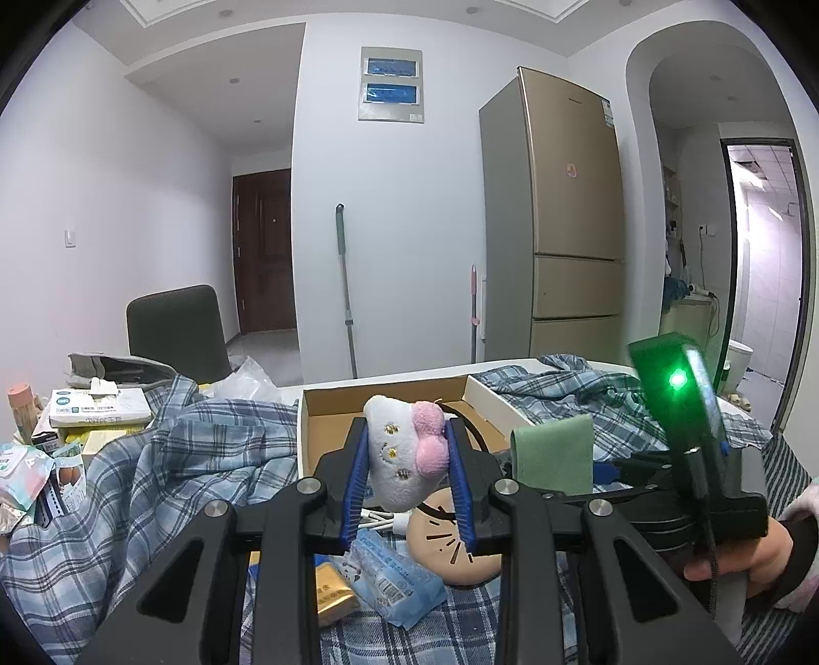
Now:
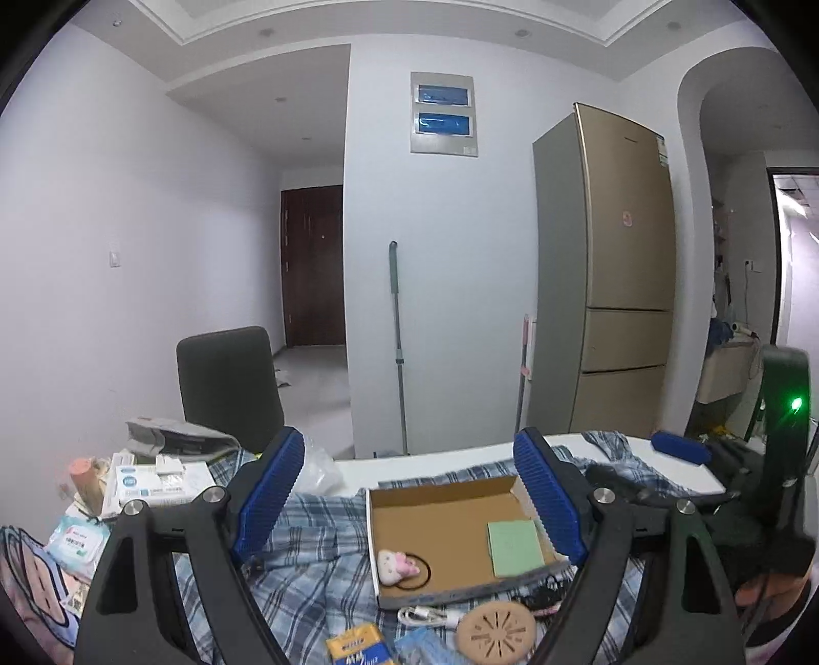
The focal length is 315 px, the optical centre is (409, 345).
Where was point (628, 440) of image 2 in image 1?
[589, 362]
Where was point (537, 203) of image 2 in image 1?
[483, 166]
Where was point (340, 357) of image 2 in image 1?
[293, 339]
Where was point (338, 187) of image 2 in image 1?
[288, 167]
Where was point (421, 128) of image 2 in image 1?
[369, 98]
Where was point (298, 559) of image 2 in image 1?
[222, 465]
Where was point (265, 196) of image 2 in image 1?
[218, 182]
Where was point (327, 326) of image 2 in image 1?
[280, 310]
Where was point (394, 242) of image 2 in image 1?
[341, 205]
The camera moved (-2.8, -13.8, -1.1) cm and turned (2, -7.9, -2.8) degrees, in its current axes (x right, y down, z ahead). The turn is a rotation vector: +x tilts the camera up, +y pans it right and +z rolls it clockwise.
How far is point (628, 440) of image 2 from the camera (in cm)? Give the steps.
In image 1: (589, 362)
Lens distortion: too large to triangulate
Estimated depth ≈ 56.7 cm
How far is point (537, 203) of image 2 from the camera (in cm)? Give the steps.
In image 1: (483, 166)
Lens distortion: too large to triangulate
Estimated depth ≈ 137.8 cm
